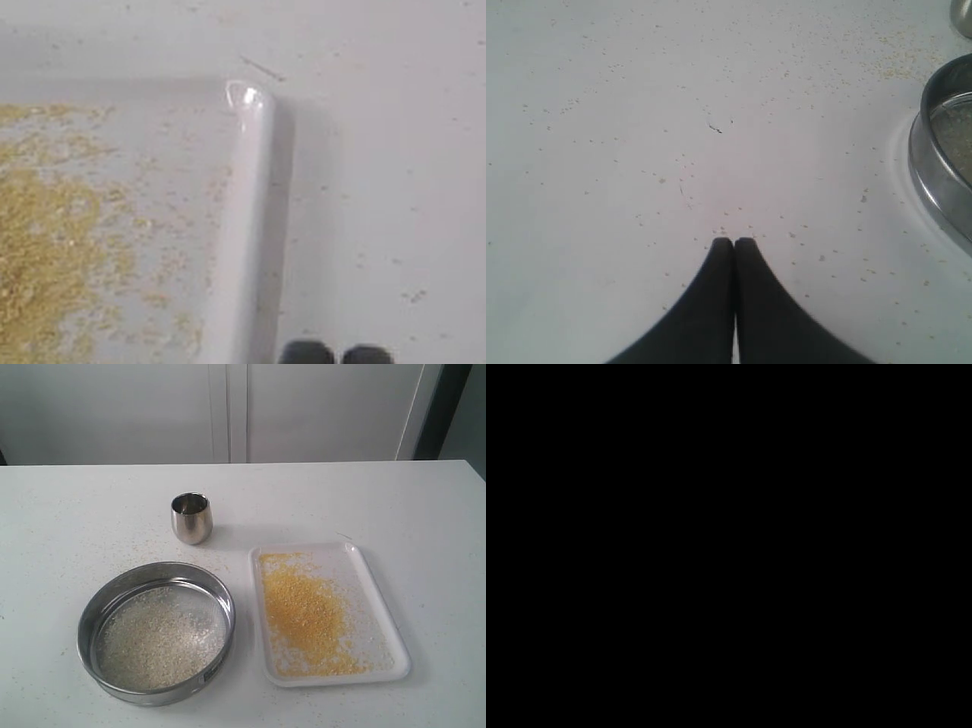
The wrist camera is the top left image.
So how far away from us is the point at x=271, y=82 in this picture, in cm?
48.2
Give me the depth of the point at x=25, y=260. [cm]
38.2
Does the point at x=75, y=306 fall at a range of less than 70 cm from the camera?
yep
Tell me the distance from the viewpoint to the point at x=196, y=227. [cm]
39.1
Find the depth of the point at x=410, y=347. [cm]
33.1
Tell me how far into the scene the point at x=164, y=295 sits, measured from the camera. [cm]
36.1
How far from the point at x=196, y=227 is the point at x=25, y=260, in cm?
6.8
